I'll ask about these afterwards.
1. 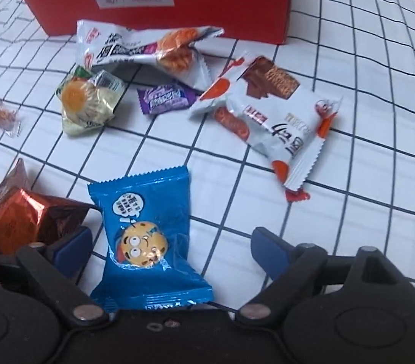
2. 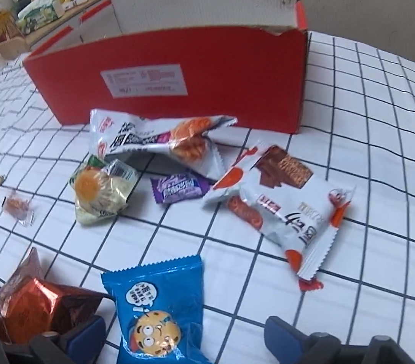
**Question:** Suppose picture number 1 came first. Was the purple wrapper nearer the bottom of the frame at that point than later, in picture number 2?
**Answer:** no

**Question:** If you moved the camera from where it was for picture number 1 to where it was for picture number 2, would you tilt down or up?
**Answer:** up

